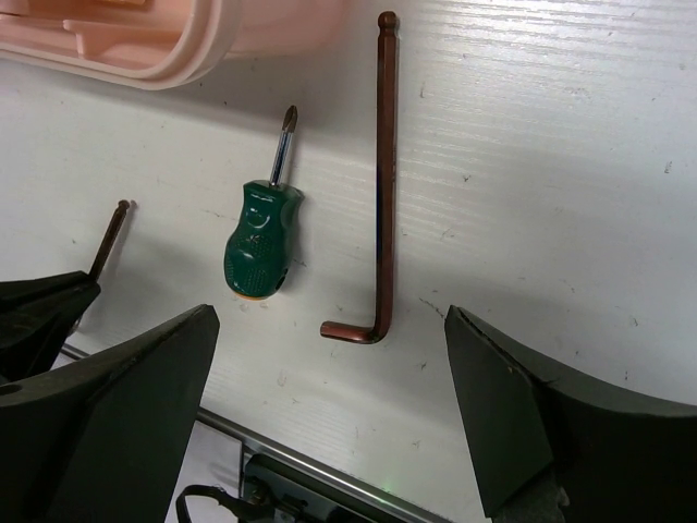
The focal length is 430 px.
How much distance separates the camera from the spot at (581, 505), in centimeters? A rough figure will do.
It's 7 centimeters away.
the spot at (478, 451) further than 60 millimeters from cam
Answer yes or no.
Yes
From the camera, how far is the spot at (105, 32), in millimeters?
Depth: 119 millimeters.
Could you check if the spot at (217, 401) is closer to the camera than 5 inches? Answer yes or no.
No
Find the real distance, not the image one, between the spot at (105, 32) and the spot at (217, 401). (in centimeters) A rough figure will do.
My estimate is 25 centimeters.
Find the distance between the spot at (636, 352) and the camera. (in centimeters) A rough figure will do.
That's 19 centimeters.
